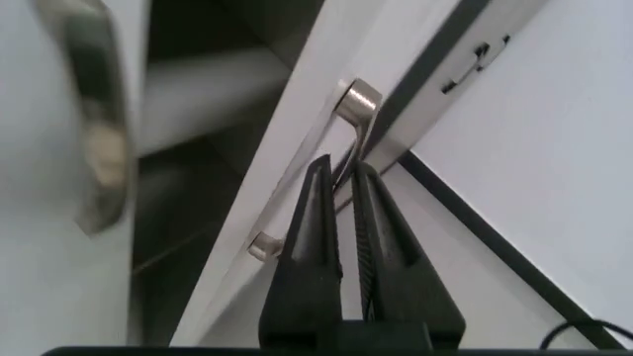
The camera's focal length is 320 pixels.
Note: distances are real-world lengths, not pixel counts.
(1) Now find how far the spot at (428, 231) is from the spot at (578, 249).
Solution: about 45.0cm
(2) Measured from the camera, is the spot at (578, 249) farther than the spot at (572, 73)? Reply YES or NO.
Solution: YES
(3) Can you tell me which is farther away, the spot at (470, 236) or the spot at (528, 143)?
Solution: the spot at (470, 236)
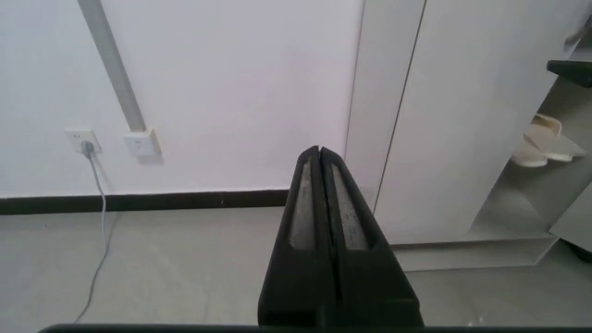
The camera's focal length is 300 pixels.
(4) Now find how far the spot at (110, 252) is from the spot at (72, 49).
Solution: about 49.2cm
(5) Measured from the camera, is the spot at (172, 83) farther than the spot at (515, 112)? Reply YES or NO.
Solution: YES
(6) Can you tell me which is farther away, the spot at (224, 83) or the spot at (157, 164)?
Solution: the spot at (157, 164)
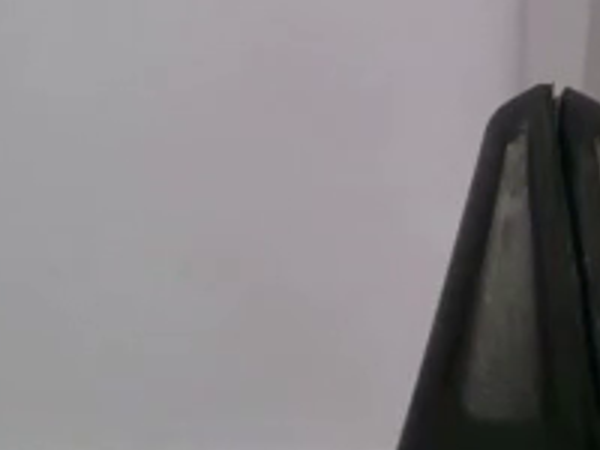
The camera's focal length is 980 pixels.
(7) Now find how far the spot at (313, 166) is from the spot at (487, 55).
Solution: about 14.7cm
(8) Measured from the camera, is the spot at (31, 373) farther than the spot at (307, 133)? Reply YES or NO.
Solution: YES
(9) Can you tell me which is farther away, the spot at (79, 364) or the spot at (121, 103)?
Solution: the spot at (79, 364)
